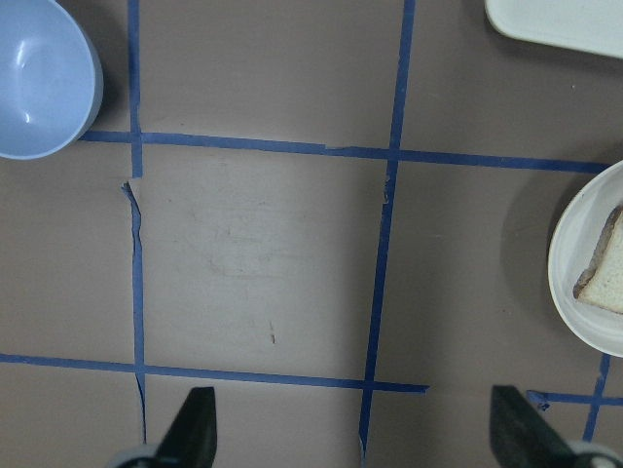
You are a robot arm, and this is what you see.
Question: Identify the one closer to the camera: the surface at (309, 127) or the surface at (402, 427).
Answer: The surface at (309, 127)

Question: Find the distance between the surface at (31, 48) and the camera.
Answer: Roughly 39.5 centimetres

Question: Estimate how far from the lens the surface at (102, 218) is.
Answer: Roughly 43.7 centimetres

